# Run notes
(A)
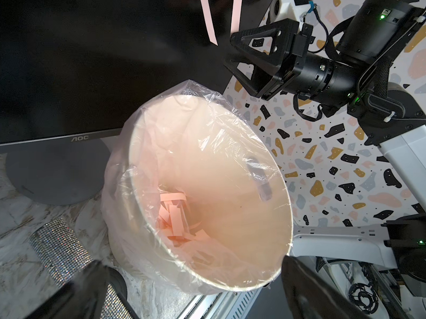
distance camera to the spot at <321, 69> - 28 centimeters
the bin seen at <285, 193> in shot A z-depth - 32 centimeters
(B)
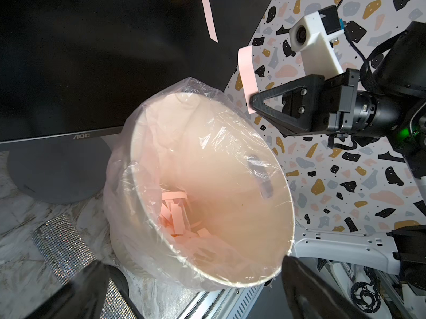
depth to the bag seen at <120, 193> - 16 centimeters
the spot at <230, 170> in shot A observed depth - 34 centimeters
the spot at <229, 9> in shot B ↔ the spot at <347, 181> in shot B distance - 66 centimeters
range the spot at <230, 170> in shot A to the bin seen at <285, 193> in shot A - 10 centimeters
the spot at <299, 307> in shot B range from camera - 8 centimeters
